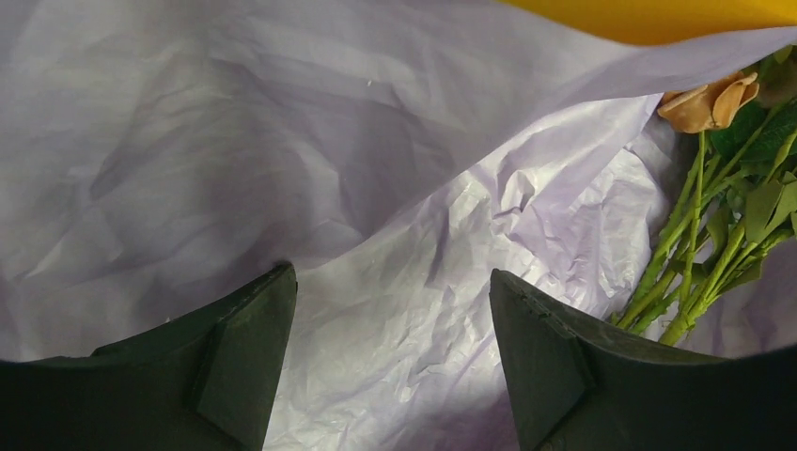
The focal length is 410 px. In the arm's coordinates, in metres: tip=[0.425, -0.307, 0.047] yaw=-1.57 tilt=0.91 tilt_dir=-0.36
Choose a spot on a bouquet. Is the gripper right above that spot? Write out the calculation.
Bouquet: at (731, 220)
Going straight down, the gripper lands at: (365, 267)
Error right in the image: about 0.190 m
Error up in the image: about 0.020 m
Image right, in the arm's axes = (cos(yaw), sin(yaw)) = (cos(-1.57), sin(-1.57)) = (0.001, -1.000)
Image up, in the arm's axes = (-sin(yaw), cos(yaw)) = (1.000, 0.001)
Move = error right * image right + error up * image up = 0.190 * (0.001, -1.000) + 0.020 * (1.000, 0.001) = (0.020, -0.190) m
New position = tip + move = (0.425, -0.307) + (0.020, -0.190) = (0.445, -0.497) m
Distance to move = sqrt(0.020^2 + (-0.190)^2) = 0.191 m
Lined up (within 0.02 m)? 0.191 >= 0.02, so no
